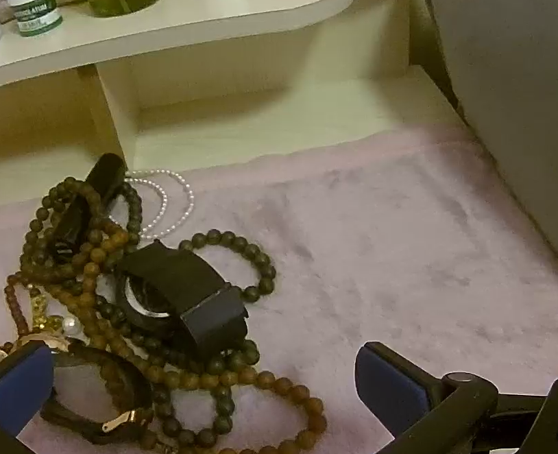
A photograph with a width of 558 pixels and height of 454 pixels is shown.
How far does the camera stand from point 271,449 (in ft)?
0.616

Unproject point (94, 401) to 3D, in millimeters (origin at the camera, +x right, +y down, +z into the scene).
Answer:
(-80, 78, 208)

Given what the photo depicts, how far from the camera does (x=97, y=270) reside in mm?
241

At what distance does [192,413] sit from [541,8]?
255 millimetres

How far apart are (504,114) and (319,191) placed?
0.119 metres

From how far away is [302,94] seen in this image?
388mm

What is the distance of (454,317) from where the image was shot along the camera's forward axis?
0.754 feet

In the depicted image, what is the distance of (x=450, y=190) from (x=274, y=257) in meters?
0.113

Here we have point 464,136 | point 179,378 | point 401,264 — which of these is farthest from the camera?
point 464,136

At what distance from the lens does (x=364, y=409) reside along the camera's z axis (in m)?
0.202

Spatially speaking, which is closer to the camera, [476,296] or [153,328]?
[153,328]

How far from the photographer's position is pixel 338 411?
0.202m

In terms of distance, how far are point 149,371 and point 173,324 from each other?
0.023 metres

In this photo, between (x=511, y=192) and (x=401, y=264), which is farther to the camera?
(x=511, y=192)

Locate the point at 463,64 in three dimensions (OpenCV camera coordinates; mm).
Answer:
(121, -102, 304)

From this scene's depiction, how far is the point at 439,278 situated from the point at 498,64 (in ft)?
0.414

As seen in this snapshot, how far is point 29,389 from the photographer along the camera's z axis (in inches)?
3.92

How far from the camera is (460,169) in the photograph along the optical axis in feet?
0.994

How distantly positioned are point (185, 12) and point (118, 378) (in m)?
0.201

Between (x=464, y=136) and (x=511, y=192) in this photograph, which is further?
(x=464, y=136)

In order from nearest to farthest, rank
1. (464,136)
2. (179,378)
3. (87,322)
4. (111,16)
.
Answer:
(179,378)
(87,322)
(111,16)
(464,136)

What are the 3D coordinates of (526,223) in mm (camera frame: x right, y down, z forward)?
(141, -2, 268)

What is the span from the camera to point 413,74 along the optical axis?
401 mm
